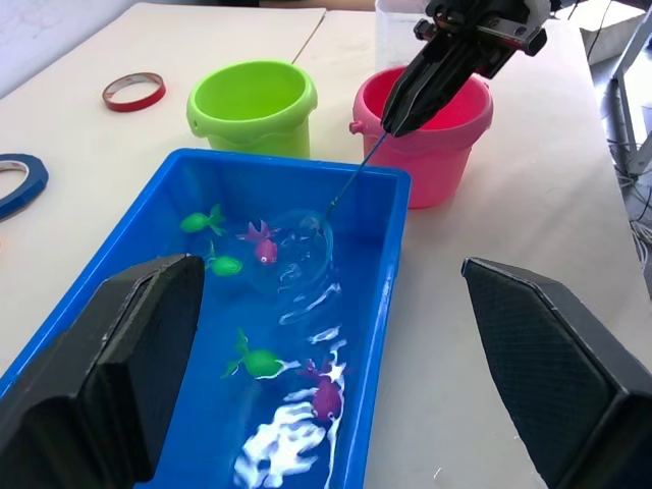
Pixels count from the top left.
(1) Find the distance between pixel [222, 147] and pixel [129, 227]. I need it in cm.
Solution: ~10.6 cm.
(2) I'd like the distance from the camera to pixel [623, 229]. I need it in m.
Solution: ~0.339 m.
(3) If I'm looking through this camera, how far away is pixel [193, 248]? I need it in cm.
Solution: ~33.3 cm.
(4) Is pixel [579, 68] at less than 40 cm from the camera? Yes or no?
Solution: No.
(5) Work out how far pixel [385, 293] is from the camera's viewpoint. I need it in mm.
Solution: ~222 mm.
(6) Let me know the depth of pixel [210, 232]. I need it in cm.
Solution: ~34.1 cm.
